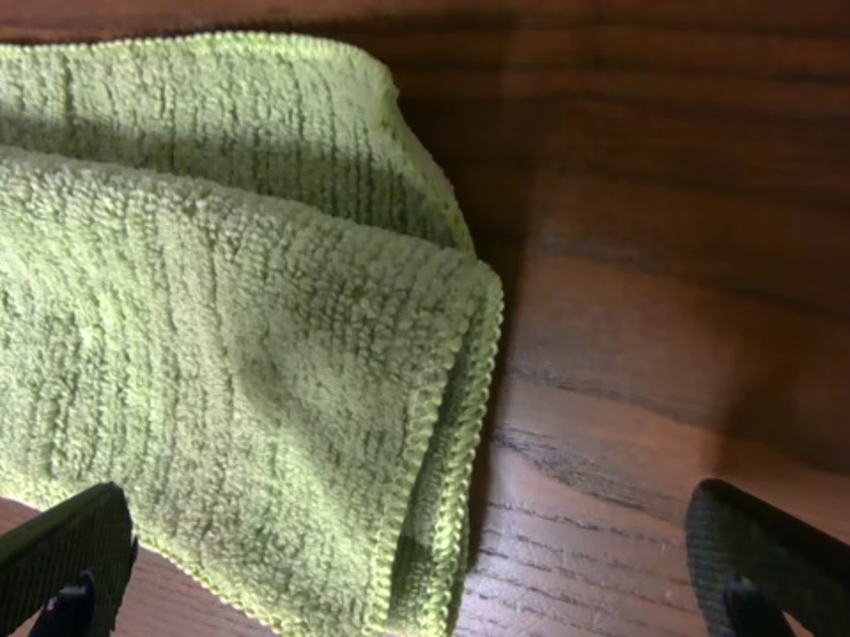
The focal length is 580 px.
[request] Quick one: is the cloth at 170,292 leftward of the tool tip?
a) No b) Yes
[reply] b
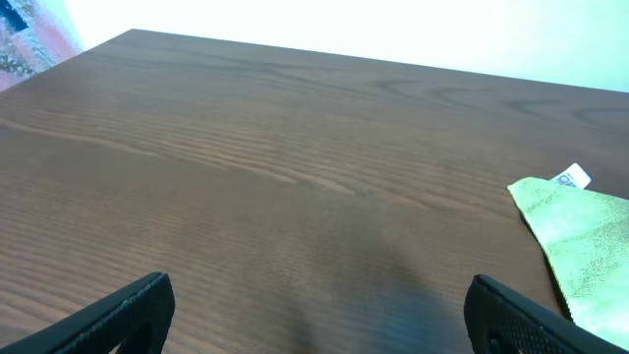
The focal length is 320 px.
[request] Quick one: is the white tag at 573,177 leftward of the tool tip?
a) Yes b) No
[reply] b
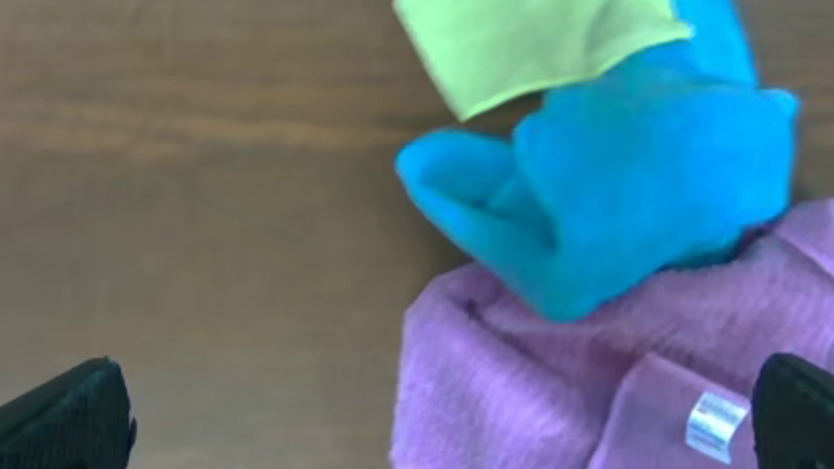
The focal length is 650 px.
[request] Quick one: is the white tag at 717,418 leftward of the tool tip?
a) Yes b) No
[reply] b
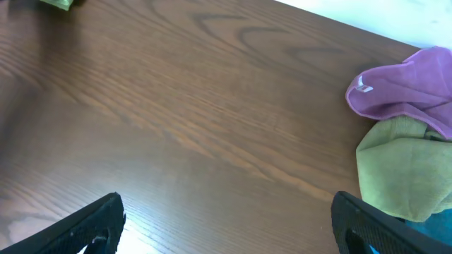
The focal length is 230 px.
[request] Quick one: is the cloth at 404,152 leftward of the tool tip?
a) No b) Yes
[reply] a
